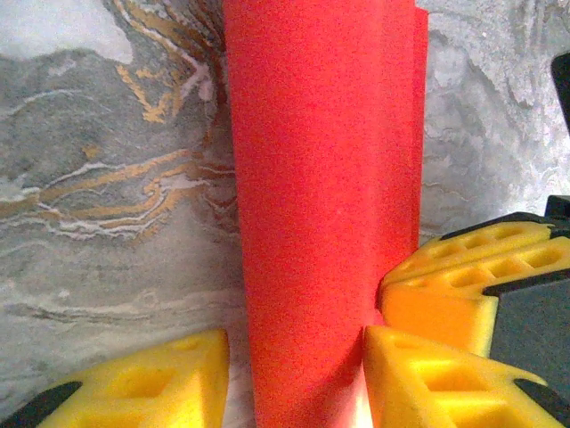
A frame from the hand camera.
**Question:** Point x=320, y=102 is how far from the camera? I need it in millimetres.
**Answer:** 68 millimetres

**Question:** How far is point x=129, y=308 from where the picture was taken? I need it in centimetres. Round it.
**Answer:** 8 centimetres

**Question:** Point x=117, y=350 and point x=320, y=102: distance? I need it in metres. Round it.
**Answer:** 0.07 metres

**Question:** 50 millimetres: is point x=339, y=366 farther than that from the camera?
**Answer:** yes

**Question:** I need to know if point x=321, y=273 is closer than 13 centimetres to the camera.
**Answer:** yes

